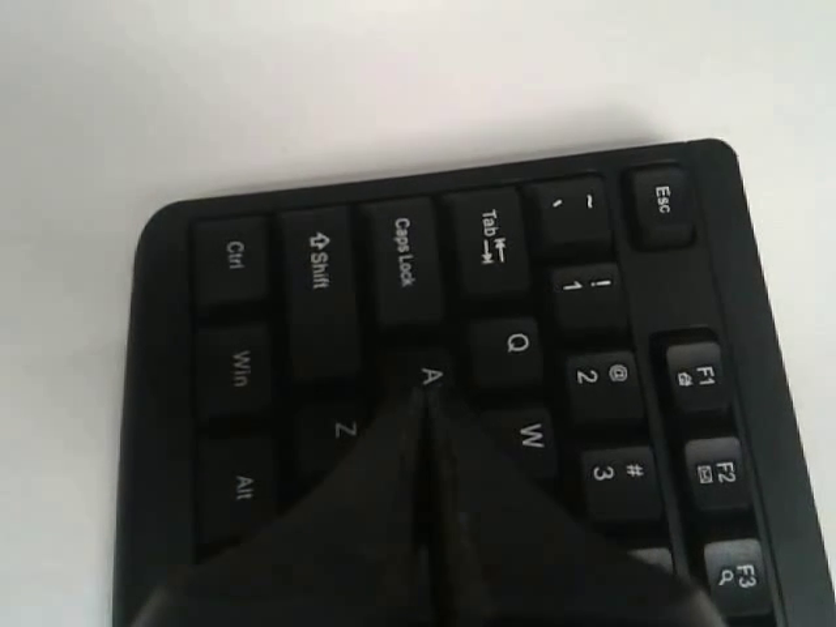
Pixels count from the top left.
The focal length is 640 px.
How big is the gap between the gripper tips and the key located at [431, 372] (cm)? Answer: 2.2 centimeters.
